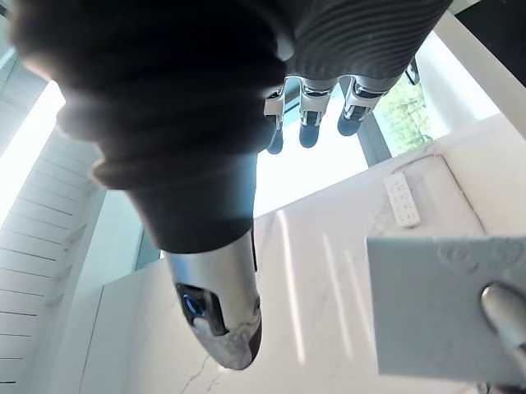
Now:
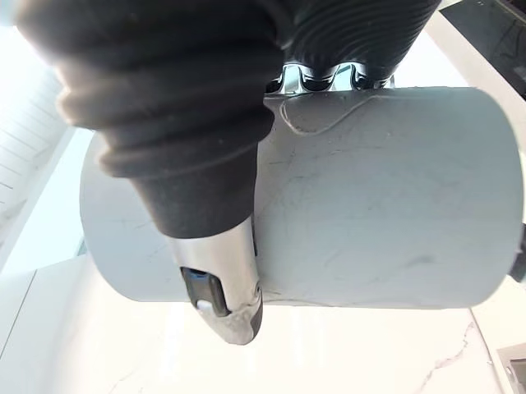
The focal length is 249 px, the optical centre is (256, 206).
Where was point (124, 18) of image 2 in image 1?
on the gripper
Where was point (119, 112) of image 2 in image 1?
on the gripper
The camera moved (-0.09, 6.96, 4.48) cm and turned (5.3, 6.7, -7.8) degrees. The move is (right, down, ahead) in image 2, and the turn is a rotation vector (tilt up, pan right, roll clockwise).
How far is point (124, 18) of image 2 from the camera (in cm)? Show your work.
Match in image 1: it moves with the camera, so can't triangulate
Estimated depth ≈ 3.6 cm
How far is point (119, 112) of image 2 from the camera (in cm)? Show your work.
Match in image 1: it moves with the camera, so can't triangulate
Estimated depth ≈ 4.4 cm
